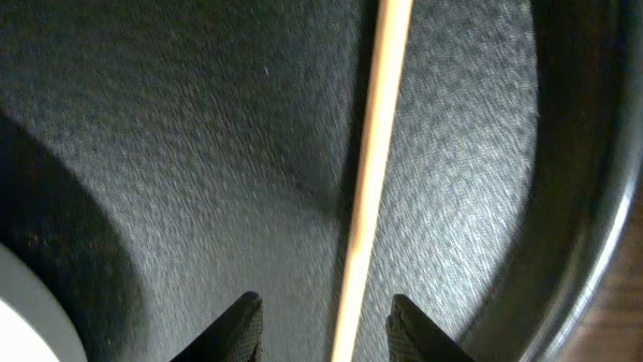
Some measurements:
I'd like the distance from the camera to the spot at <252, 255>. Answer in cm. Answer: Approximately 11.8 cm
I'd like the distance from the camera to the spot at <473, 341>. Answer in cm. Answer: Approximately 13.4 cm
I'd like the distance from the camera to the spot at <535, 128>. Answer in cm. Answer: Approximately 10.0 cm
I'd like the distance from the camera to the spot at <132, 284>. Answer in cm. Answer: Approximately 12.2 cm
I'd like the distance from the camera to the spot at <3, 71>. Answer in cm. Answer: Approximately 9.1 cm
